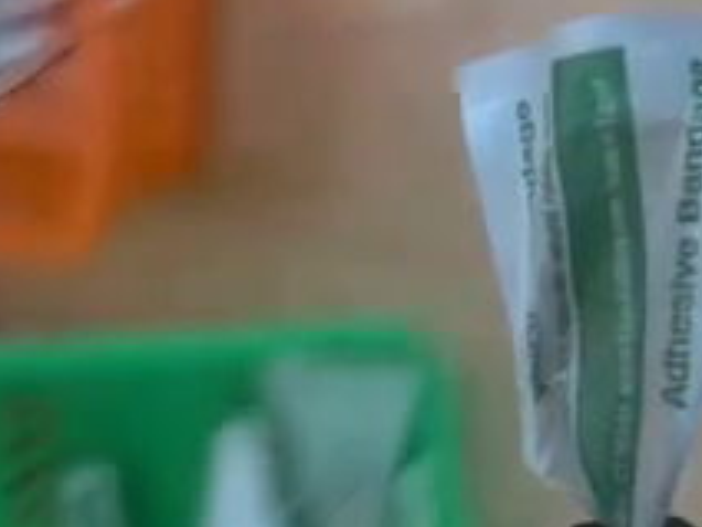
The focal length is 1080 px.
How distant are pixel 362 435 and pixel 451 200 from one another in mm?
52

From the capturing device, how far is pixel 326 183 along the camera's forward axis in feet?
0.753

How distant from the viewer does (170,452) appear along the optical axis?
0.243 m

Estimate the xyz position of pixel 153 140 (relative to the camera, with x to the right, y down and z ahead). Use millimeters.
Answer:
(-35, -22, 207)

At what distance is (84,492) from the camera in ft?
0.791

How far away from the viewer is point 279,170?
0.233 metres

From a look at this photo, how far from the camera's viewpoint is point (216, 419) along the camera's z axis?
0.238 m

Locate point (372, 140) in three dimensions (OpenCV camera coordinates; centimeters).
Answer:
(0.5, -2.5, 22.5)

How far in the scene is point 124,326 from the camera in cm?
25.1

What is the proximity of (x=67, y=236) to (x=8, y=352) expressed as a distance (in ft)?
0.197

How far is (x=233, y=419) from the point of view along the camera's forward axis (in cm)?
23.0

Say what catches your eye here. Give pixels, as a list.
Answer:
- folded adhesive bandage strip [624, 256]

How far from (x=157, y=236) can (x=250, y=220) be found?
0.074 ft

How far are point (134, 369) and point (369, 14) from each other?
92 mm

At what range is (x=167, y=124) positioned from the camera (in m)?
0.213
